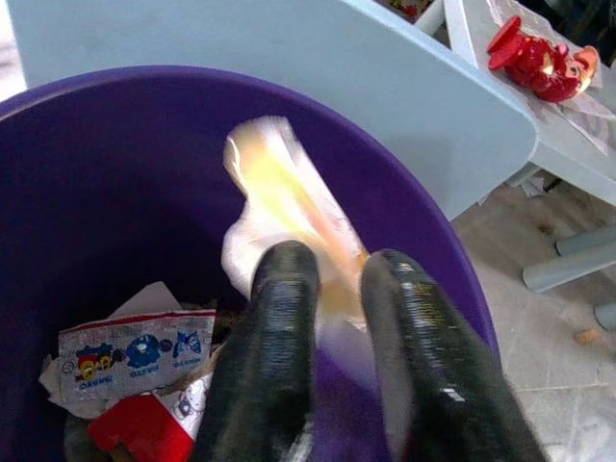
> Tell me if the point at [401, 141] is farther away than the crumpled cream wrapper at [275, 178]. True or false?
true
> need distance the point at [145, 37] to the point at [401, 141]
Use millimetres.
I get 181 mm.
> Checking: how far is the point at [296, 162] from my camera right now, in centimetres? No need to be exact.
The point at [296, 162] sits about 14 cm away.
